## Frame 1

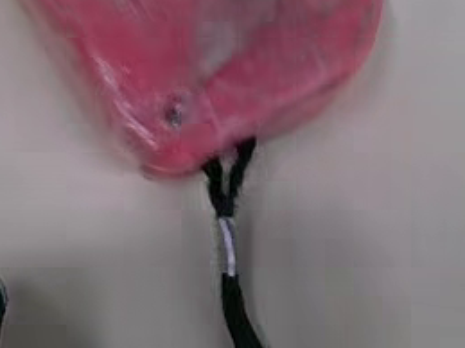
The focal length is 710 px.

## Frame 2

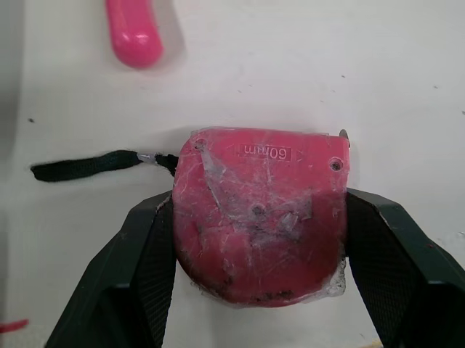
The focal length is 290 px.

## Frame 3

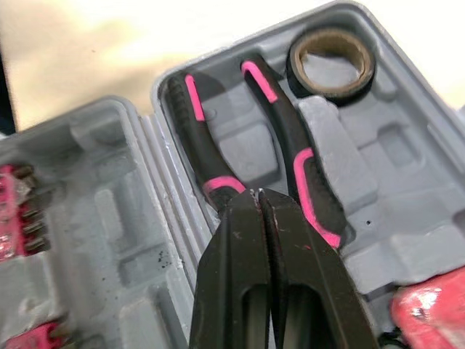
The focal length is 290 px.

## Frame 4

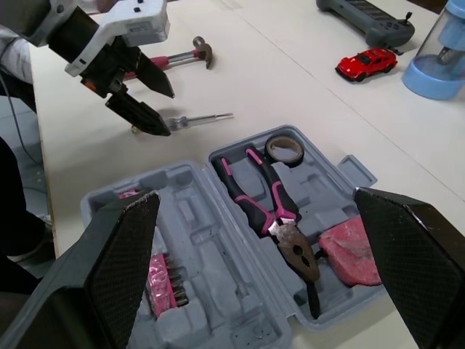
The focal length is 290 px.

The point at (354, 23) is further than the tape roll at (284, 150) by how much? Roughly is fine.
about 20 centimetres
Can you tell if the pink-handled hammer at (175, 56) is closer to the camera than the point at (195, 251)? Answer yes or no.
no
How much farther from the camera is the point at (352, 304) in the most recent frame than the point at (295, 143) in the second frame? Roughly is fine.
12 centimetres
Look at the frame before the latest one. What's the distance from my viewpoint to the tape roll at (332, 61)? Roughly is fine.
about 14 centimetres
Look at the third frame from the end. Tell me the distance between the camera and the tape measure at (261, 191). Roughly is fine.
about 9 centimetres
